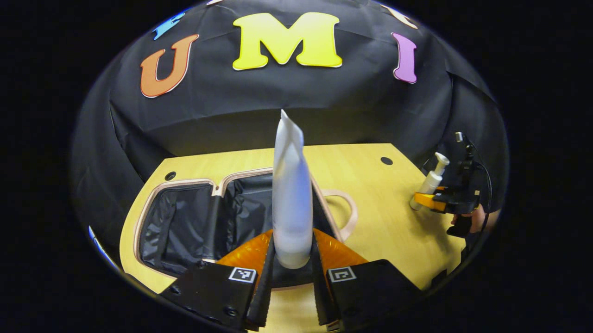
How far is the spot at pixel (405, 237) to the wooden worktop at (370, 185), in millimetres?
It comes to 208 mm.
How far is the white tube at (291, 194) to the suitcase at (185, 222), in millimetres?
It comes to 295 mm.
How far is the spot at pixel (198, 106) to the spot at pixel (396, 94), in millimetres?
It comes to 736 mm.
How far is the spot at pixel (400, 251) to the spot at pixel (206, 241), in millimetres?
It comes to 396 mm.
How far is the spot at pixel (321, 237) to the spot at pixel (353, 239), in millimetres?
It comes to 201 mm.
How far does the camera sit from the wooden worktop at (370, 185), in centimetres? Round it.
The wooden worktop at (370, 185) sits about 40 cm away.
